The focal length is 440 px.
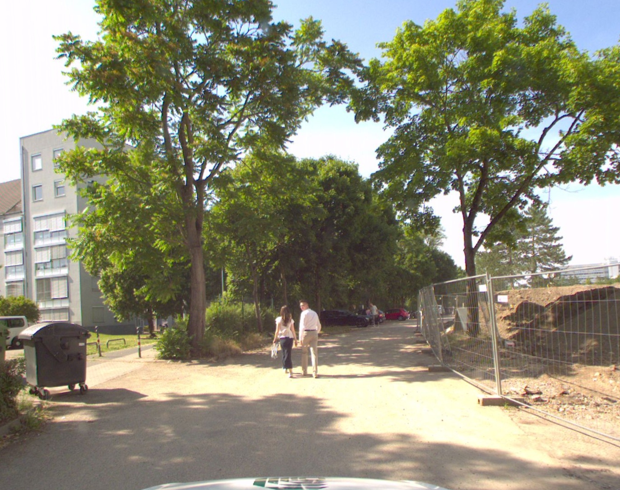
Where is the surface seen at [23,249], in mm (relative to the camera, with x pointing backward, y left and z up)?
(-43286, 29102, -424)

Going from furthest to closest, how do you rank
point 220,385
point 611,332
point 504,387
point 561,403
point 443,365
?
point 611,332 → point 443,365 → point 220,385 → point 504,387 → point 561,403

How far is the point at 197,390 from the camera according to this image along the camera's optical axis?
832 centimetres

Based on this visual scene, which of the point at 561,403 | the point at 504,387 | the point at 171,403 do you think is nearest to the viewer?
the point at 561,403

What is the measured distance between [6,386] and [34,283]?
144 feet

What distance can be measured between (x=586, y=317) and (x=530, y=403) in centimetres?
922

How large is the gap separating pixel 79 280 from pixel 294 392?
3919cm

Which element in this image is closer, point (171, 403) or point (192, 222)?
point (171, 403)

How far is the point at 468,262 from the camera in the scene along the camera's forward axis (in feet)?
49.1

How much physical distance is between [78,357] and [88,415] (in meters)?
2.26

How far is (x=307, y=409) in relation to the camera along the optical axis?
21.5ft

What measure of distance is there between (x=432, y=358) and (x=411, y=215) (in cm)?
782

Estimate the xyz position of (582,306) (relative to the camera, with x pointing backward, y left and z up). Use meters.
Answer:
(-16.01, -9.48, -2.21)

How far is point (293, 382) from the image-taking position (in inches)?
360

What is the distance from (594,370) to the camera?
9.63m

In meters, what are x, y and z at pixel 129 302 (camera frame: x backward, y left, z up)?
(-27.42, 11.72, -3.64)

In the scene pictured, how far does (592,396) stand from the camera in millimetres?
6916

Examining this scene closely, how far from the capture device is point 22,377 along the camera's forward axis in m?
5.94

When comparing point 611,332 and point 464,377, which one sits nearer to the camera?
point 464,377

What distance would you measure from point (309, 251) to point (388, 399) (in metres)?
17.2

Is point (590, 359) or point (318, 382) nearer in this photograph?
point (318, 382)

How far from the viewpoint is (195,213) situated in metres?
14.1

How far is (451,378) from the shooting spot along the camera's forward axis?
9090mm
